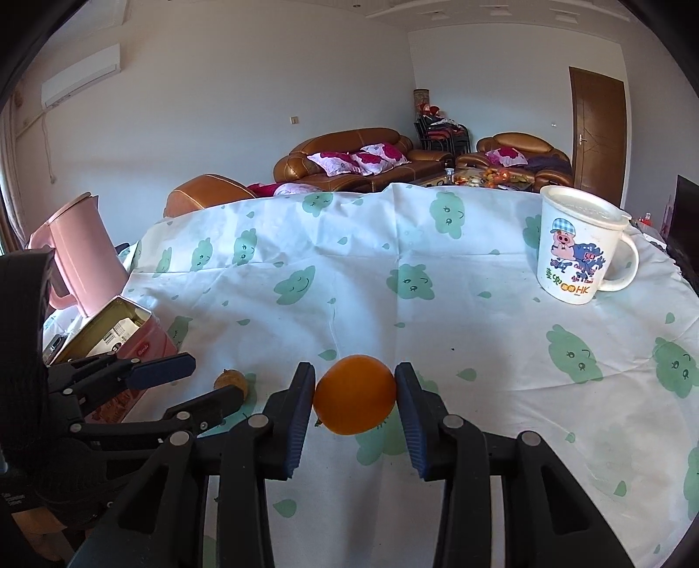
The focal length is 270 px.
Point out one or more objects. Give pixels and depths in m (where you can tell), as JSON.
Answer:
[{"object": "pink kettle", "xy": [81, 258]}, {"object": "tin box", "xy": [134, 340], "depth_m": 0.176}]

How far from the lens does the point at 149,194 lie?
168.3cm

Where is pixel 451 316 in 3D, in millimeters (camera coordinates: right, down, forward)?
(83, 13, 214)

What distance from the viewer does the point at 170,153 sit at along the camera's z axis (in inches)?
65.65

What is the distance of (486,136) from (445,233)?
164.68 inches

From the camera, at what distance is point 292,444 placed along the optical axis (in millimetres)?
72

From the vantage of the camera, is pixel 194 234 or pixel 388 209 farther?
pixel 194 234

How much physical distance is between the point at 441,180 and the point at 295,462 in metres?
2.128

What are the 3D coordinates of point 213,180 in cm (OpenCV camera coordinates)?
(-76.2, -66.1, 121.6)

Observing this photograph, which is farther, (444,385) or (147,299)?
(147,299)

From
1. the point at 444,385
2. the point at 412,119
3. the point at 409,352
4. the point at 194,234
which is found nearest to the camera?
the point at 444,385

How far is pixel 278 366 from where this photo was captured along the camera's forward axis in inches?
7.77

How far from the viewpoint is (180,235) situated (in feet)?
1.319

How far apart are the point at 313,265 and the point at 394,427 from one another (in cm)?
21.5

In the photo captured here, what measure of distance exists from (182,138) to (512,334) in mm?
2657

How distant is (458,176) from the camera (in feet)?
5.885

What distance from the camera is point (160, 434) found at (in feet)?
0.277

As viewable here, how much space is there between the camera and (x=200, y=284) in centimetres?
32.9
